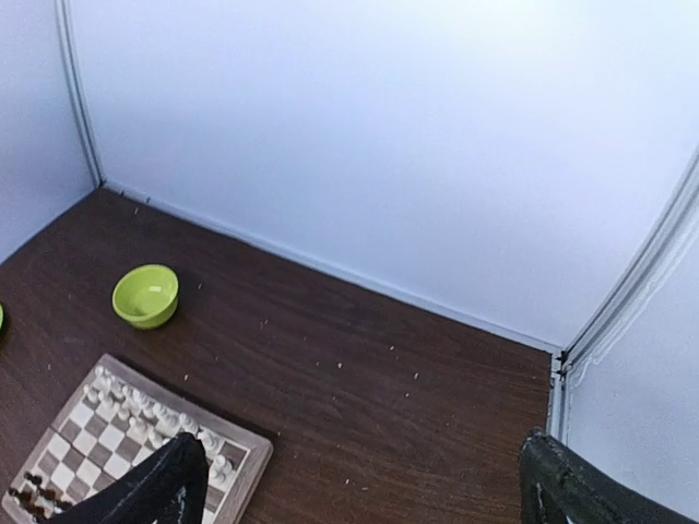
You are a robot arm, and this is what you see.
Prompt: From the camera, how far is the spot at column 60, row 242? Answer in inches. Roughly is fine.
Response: 25

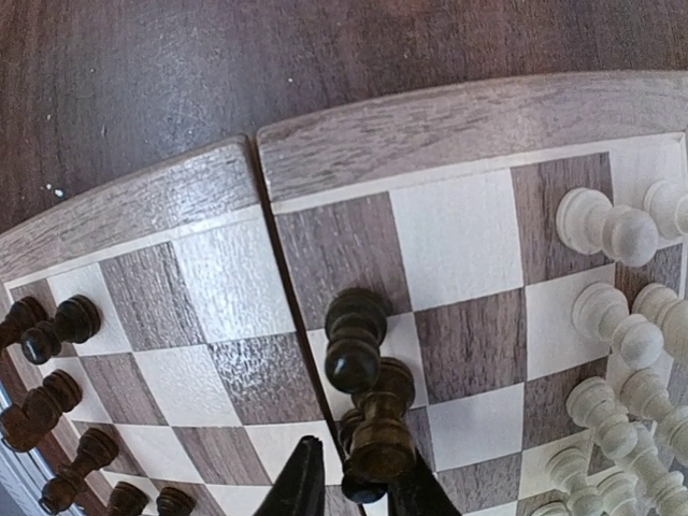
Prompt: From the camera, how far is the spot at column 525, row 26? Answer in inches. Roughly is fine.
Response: 4

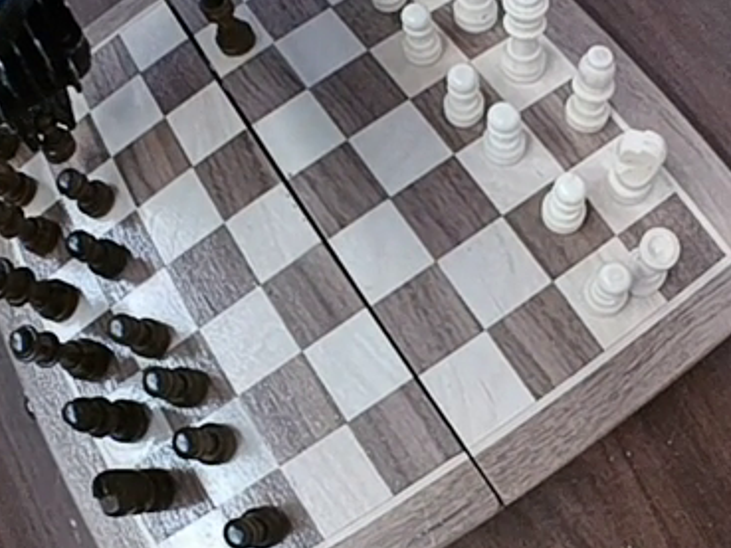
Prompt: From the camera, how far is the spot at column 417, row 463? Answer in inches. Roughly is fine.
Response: 9

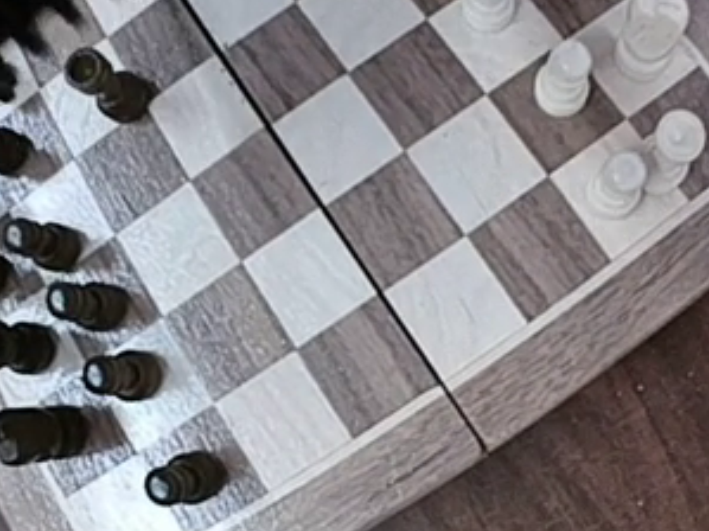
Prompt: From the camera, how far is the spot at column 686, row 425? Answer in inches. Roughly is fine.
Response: 9

